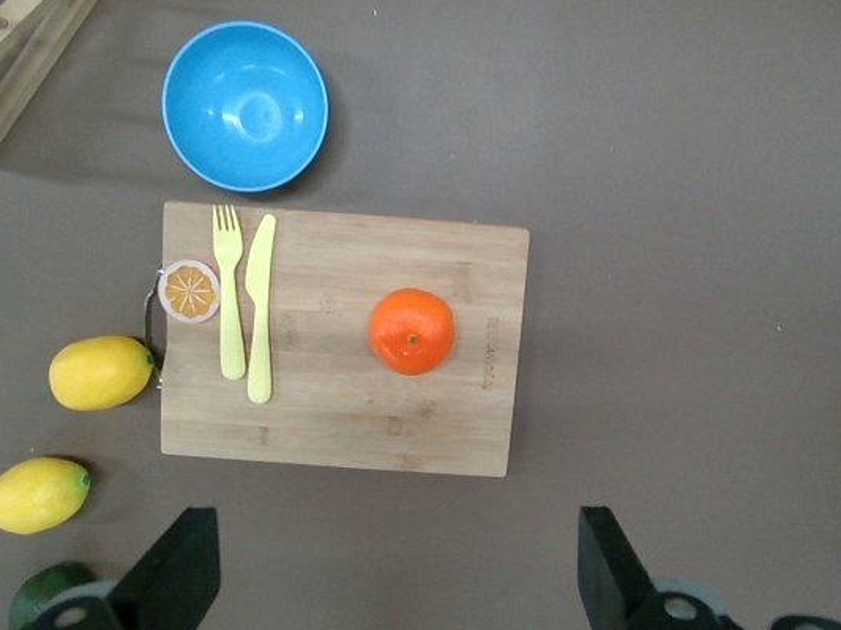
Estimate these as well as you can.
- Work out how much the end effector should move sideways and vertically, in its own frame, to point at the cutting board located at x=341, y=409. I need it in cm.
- Left by 8.1 centimetres; down by 8.6 centimetres.
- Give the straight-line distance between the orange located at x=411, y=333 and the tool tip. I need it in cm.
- Roughly 34.2 centimetres.
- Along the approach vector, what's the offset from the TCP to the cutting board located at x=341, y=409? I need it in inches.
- Roughly 15.8 inches.
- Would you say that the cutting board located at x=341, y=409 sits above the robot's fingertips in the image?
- Yes.
